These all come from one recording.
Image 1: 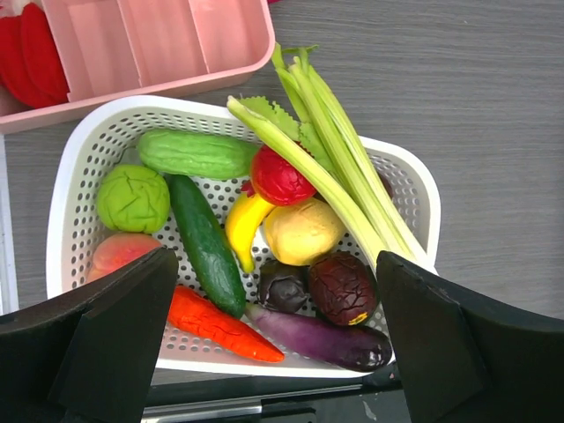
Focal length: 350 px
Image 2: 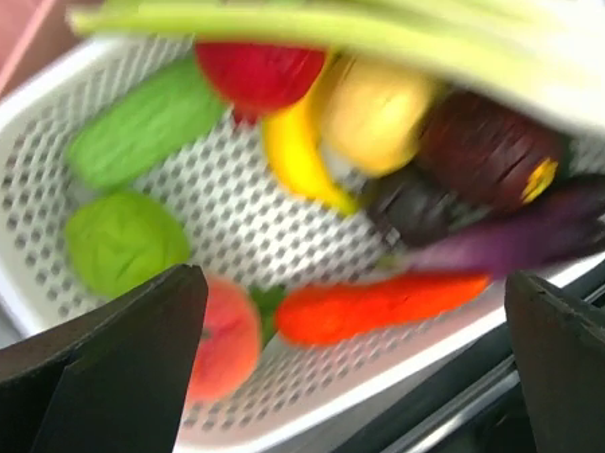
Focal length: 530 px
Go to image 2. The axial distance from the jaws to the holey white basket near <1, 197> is 0.111 metres.
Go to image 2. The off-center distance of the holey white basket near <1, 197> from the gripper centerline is 0.196 metres left.
